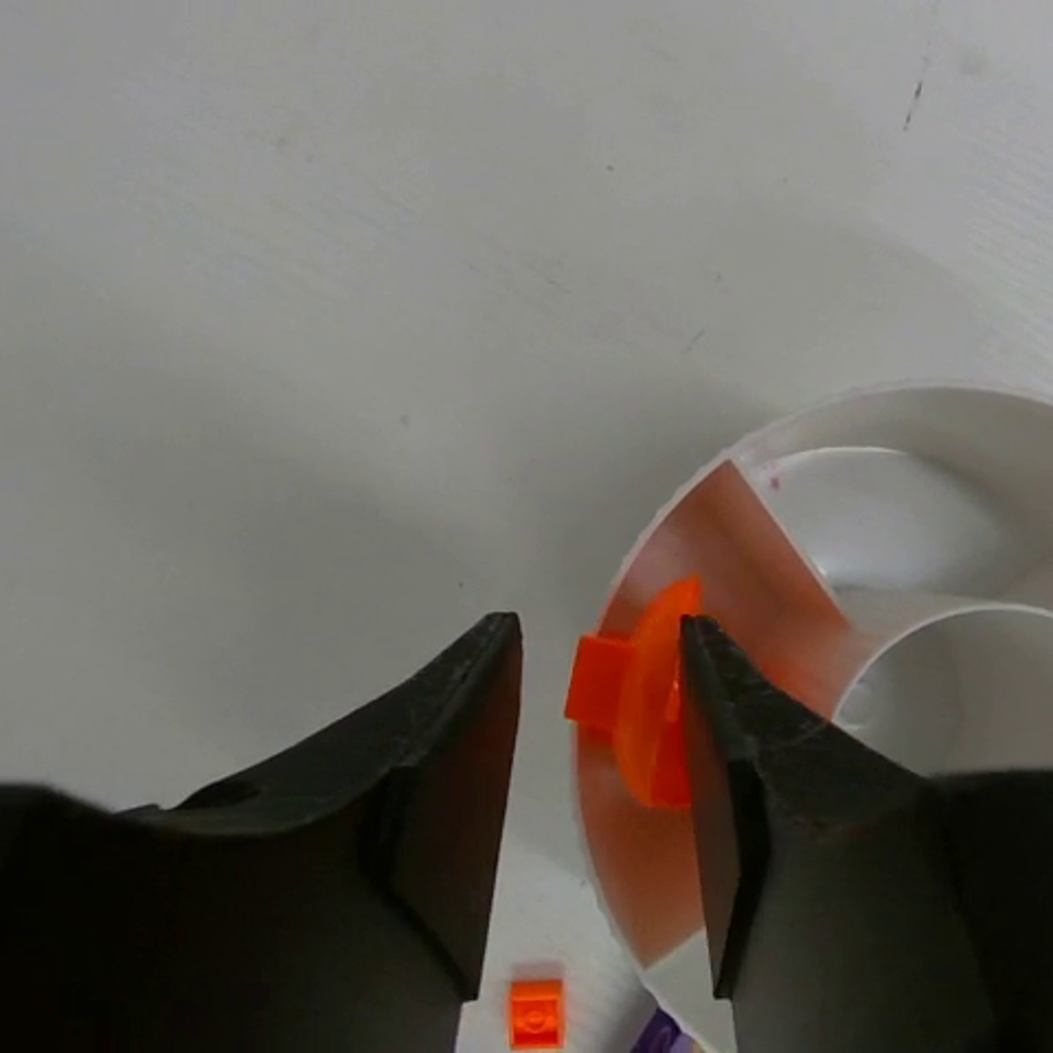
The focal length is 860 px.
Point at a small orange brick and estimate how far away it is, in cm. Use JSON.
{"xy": [538, 1010], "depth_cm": 25.3}
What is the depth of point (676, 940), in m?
0.170
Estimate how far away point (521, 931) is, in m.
0.259
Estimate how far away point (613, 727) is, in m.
0.160
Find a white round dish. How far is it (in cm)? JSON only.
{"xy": [972, 404], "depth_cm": 18.5}
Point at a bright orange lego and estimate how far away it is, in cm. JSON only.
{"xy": [639, 692], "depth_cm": 15.7}
